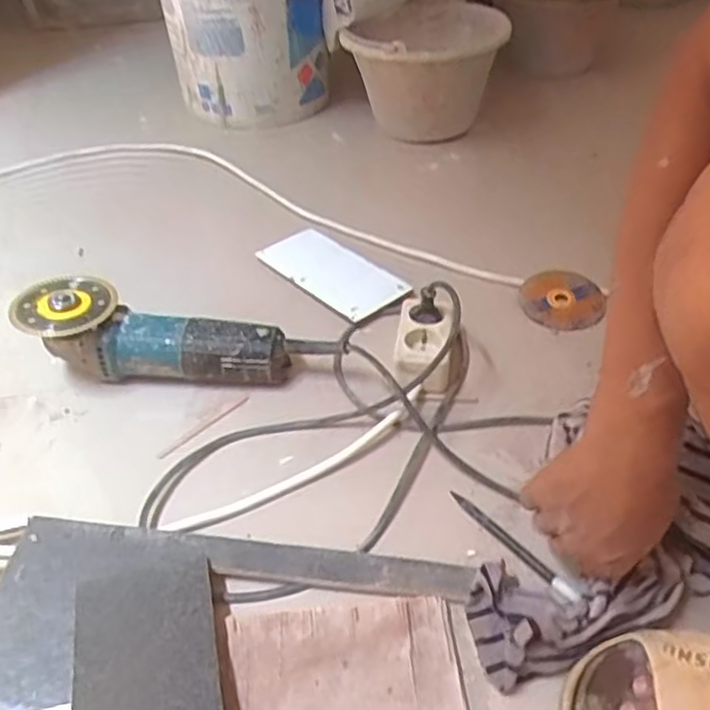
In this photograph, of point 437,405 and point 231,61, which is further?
point 231,61

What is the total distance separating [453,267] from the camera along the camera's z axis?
0.860 metres

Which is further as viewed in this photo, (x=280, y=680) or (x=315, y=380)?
(x=315, y=380)

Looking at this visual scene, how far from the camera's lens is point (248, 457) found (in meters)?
0.659

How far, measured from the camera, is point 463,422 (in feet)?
2.253

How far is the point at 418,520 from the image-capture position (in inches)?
23.53

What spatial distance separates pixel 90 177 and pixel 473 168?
0.598 m

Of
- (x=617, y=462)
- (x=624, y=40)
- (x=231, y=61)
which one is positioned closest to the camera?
(x=617, y=462)

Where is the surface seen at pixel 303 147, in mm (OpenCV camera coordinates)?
(-88, -354, 1200)

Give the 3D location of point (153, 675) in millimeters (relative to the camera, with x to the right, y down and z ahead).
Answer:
(-135, 215, 472)

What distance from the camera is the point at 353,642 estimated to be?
1.671 feet

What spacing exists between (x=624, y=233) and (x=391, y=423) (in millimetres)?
314

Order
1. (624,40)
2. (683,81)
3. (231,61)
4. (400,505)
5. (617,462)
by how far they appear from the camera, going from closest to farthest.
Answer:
1. (683,81)
2. (617,462)
3. (400,505)
4. (231,61)
5. (624,40)

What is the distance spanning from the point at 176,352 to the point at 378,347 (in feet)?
0.746

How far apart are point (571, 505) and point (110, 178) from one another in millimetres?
850

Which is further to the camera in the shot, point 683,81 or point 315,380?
point 315,380

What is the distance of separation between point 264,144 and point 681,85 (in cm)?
90.3

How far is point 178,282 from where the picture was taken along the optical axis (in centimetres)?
110.3

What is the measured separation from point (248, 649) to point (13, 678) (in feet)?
0.523

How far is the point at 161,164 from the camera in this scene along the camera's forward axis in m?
1.090

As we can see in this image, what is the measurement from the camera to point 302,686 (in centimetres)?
48.8

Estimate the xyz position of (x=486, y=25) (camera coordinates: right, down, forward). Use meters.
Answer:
(0.223, -0.560, 1.196)

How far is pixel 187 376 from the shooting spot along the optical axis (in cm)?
71.4
